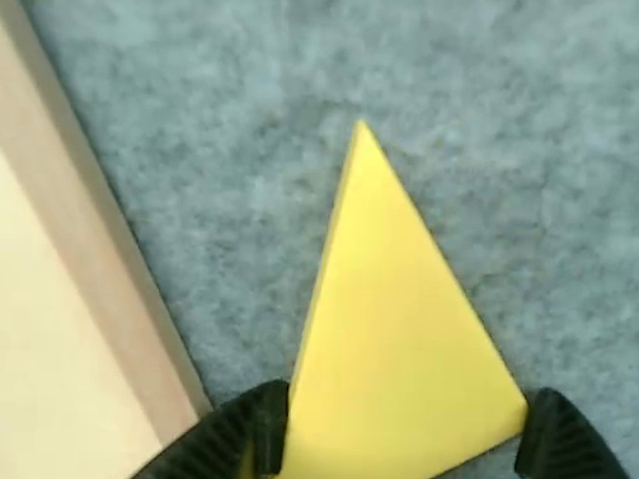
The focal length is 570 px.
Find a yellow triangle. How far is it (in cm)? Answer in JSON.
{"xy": [404, 391], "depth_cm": 10.8}
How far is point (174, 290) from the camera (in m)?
0.110
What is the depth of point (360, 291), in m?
0.101
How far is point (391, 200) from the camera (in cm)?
9.6
